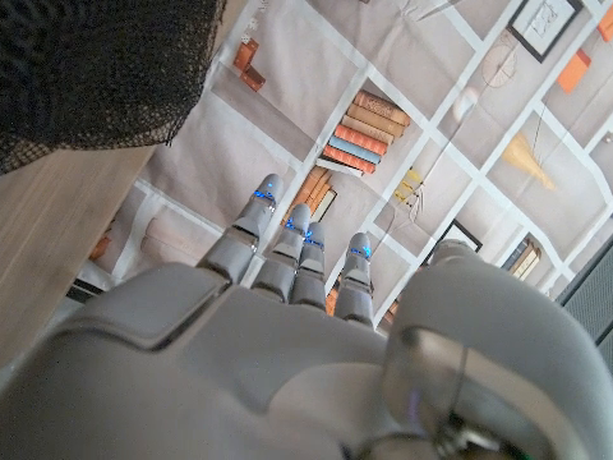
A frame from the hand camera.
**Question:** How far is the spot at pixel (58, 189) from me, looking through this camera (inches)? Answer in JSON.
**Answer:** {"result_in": 12.8}

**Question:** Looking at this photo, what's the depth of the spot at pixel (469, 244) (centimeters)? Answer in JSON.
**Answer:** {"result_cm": 58.1}

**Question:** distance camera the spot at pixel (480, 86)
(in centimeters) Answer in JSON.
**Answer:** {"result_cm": 50.6}

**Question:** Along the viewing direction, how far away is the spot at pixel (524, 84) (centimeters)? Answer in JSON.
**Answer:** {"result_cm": 50.9}

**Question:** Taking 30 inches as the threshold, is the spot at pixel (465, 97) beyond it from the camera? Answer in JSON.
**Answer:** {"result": false}

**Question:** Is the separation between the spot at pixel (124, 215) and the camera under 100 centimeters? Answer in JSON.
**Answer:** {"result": true}

